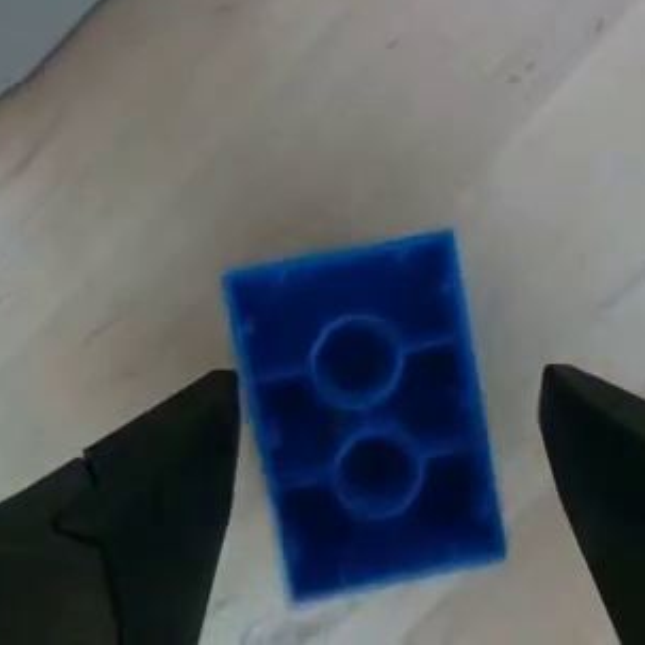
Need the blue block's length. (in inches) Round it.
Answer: Approximately 2 inches
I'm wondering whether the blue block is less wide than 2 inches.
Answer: Yes
